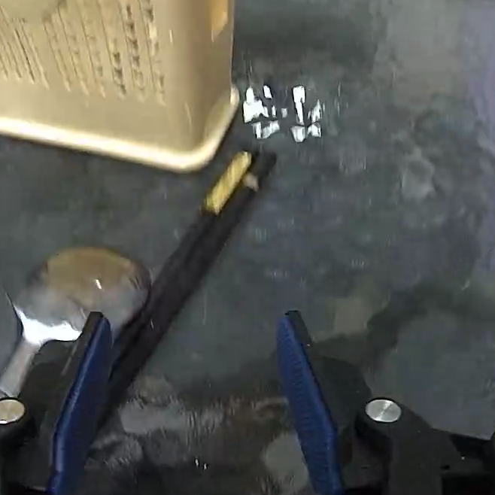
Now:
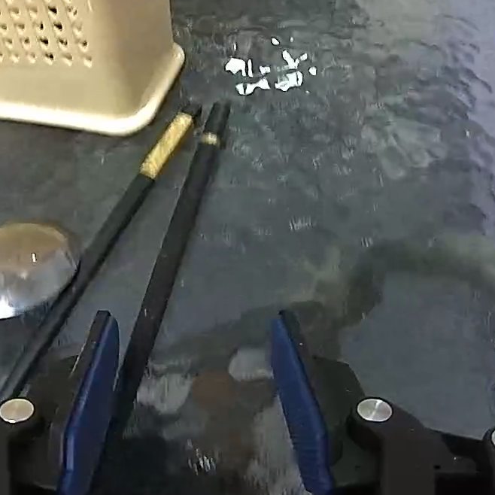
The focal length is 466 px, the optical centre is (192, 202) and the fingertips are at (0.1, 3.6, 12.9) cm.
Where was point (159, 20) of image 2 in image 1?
[223, 62]
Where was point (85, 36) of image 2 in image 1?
[162, 72]
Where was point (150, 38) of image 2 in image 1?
[215, 79]
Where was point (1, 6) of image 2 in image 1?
[79, 33]
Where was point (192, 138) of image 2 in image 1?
[247, 177]
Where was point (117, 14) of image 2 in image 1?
[195, 54]
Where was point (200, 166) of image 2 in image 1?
[249, 204]
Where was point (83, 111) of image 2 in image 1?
[146, 145]
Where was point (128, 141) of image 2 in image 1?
[189, 178]
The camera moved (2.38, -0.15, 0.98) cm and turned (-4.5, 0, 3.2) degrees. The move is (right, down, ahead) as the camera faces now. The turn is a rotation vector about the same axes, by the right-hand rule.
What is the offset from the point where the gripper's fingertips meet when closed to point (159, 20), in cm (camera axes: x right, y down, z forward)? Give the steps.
In image 1: (223, 62)
Lens distortion: large, but it mostly cancels out here
Without the rotation = (223, 62) rotated by (4.5, 0, -3.2) degrees = (215, 19)
Disparity in x = 215 - 159 = 56 px
Pixels from centre = 215 - 192 = 23 px
Depth = (focal length · move right - pixels from centre · move ahead) / disparity = (466 · 2.38 - 23 · 0.98) / 56 = (1109.08 - 22.54) / 56 = 1086.54 / 56 = 19.4 cm
Right of the camera ≈ -1.4 cm
Down from the camera ≈ -8.1 cm
Offset = (right, down, depth) - fingertips = (-1.4, -8.1, 19.4) - (0.1, 3.6, 12.9) = (-1.5, -11.7, 6.5) cm
Would the fingertips close on that exact spot? no
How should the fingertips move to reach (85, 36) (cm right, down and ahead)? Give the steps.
In image 1: (162, 72)
Lens distortion: too large to triangulate
Estimated depth ≈ 15.6 cm
Right of the camera ≈ -3.8 cm
Down from the camera ≈ -6.0 cm
Offset = (right, down, depth) - fingertips = (-3.8, -6.0, 15.6) - (0.1, 3.6, 12.9) = (-3.9, -9.6, 2.7) cm
Would the fingertips close on that exact spot? no
